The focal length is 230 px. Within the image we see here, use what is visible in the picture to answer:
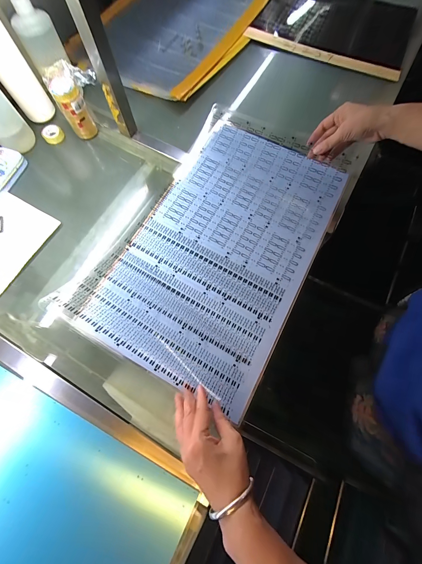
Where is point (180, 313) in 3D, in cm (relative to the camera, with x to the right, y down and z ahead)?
(-5.3, 5.5, 39.6)

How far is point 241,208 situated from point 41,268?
40.8cm

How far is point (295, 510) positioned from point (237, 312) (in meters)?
0.696

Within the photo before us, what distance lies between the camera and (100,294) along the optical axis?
1.243 feet

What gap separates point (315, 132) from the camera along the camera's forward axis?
1.480 feet

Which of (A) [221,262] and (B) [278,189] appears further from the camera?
(B) [278,189]

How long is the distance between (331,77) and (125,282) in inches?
31.64

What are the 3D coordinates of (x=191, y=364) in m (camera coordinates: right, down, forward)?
(-0.032, 0.130, 0.360)

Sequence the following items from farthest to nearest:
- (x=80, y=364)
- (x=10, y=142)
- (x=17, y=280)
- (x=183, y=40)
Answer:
(x=183, y=40) > (x=10, y=142) > (x=17, y=280) > (x=80, y=364)

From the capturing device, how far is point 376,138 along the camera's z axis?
0.390 metres

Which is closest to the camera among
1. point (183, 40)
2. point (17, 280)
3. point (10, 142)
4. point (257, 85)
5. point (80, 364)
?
point (80, 364)

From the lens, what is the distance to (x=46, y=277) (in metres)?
0.424

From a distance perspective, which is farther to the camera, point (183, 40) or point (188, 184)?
point (183, 40)

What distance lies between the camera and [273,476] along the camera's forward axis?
0.706 meters

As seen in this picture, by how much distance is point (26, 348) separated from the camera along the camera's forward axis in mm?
385

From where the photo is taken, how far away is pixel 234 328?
0.393m

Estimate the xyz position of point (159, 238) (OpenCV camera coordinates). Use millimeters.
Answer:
(-101, -85, 445)

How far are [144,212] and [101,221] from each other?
0.299 ft

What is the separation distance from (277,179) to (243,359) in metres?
0.369

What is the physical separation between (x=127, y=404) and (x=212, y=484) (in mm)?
179

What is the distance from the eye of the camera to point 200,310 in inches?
15.78

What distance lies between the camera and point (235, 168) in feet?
1.615

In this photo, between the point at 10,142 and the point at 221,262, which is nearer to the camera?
the point at 221,262
